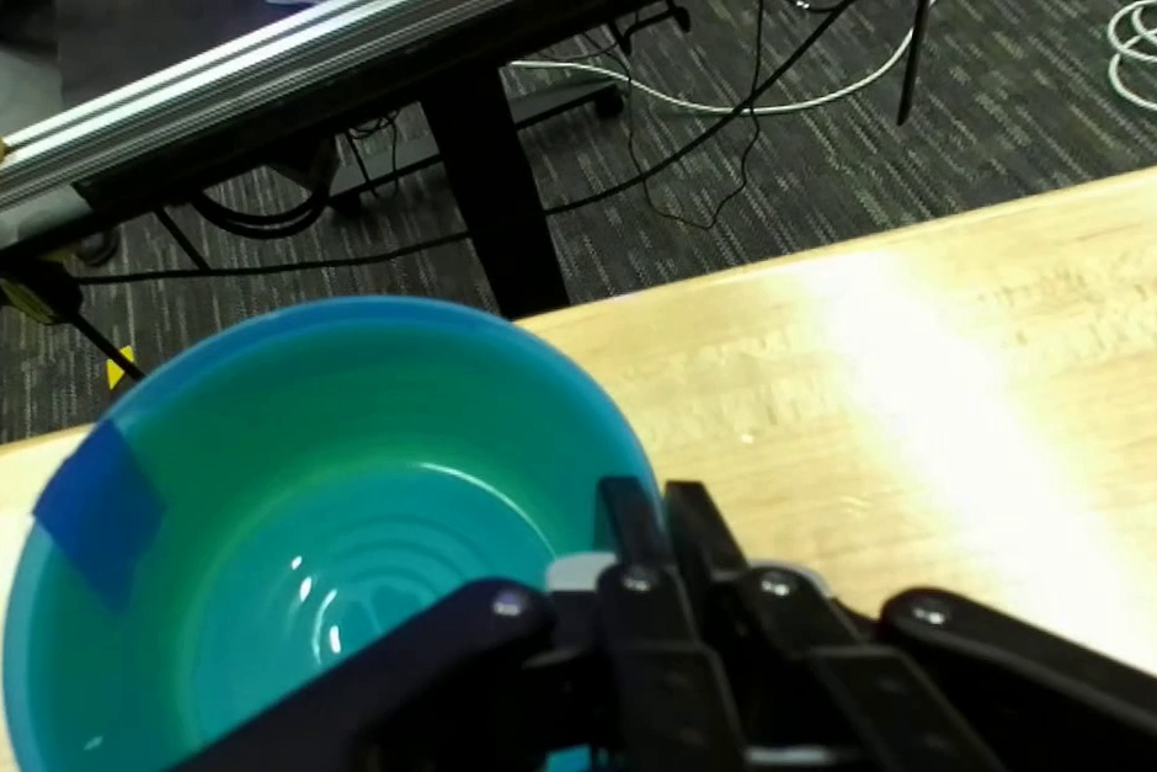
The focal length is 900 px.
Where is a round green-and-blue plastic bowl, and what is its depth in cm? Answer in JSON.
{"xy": [298, 493], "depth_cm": 20.9}
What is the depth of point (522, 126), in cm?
160.2
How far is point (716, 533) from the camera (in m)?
0.144
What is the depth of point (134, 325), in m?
1.658
